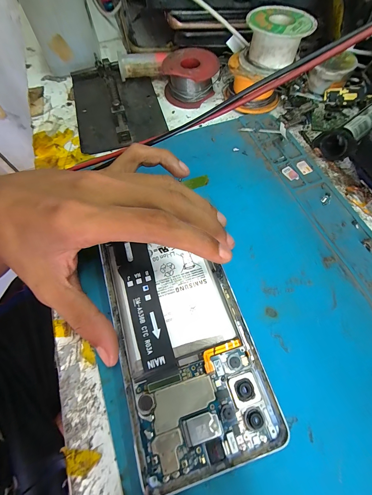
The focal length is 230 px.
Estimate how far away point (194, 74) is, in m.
0.205
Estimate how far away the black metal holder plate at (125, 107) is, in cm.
21.8
